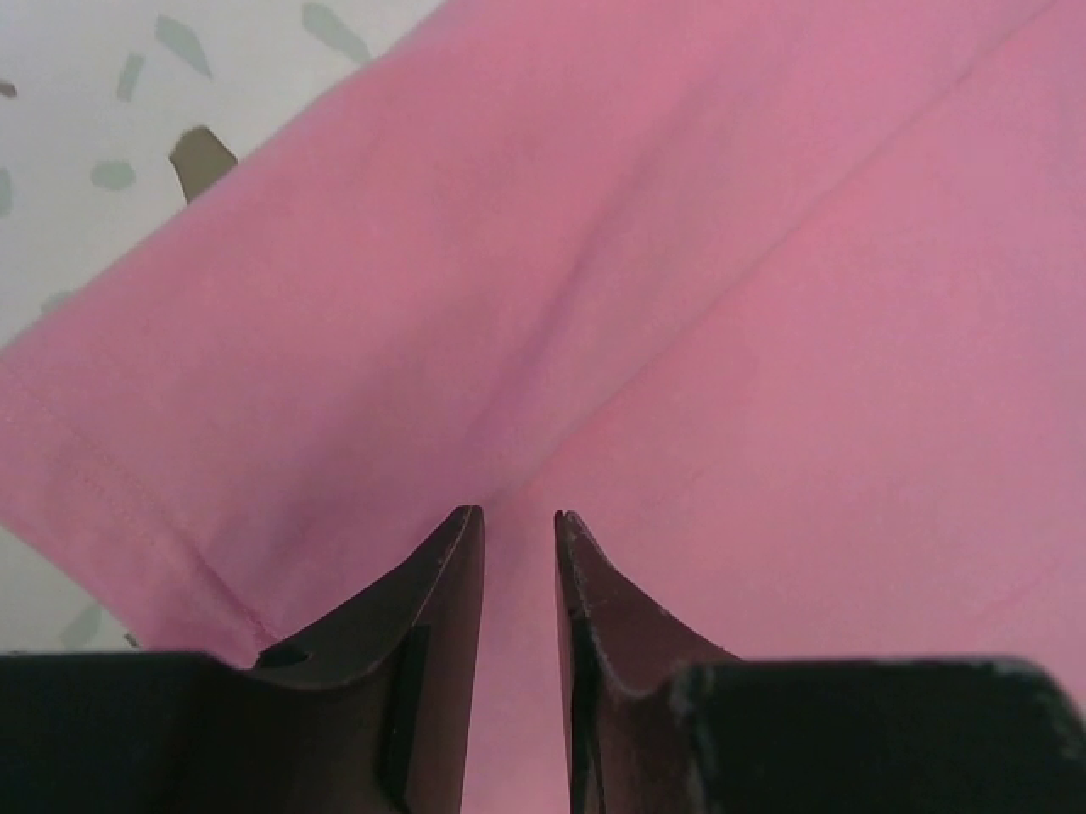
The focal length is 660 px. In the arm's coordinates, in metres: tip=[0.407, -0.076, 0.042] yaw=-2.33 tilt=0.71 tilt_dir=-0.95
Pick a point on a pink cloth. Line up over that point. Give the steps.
Pink cloth: pixel (715, 278)
Where the gripper would land: (502, 484)
Gap right in the picture ~ 0.059 m
Gap up in the picture ~ 0.056 m
Picture right, in the arm's axes = (cos(yaw), sin(yaw)) = (cos(-2.33), sin(-2.33)) = (-0.688, -0.725)
Picture up, in the arm's axes = (-sin(yaw), cos(yaw)) = (0.725, -0.688)
Move = gap right * picture right + gap up * picture up = 0.059 * (-0.688, -0.725) + 0.056 * (0.725, -0.688) = (0.000, -0.081) m
Target = tip + move = (0.407, -0.076) + (0.000, -0.081) = (0.407, -0.157) m
Distance to move = sqrt(0.000**2 + (-0.081)**2) = 0.081 m
Lined up before the move (within 0.02 m)? 0.081 >= 0.02, so no
